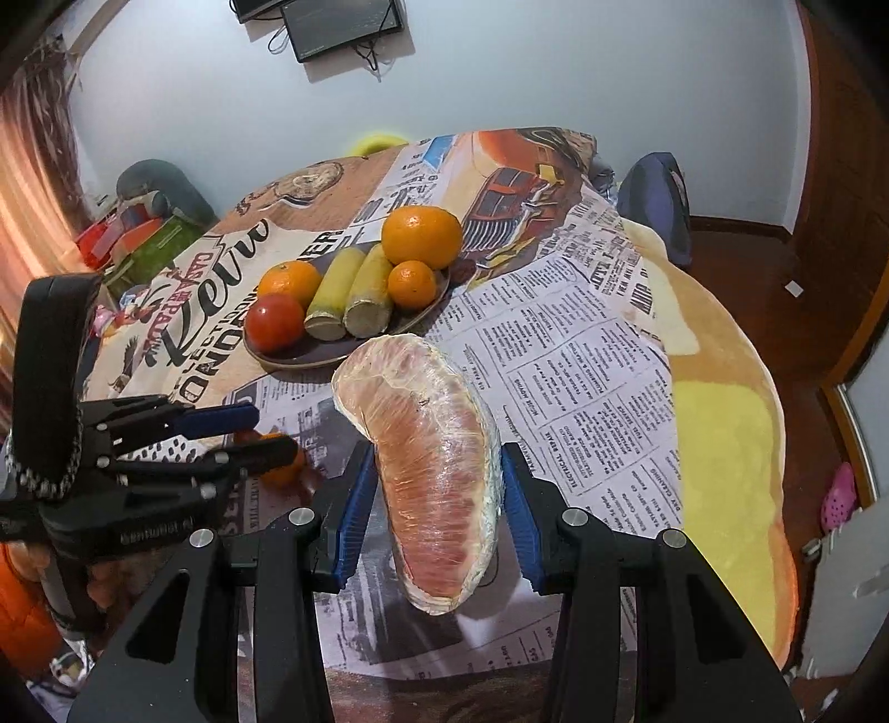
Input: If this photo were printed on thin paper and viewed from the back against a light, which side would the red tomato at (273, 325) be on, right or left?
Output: right
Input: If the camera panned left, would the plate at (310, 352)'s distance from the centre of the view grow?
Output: no
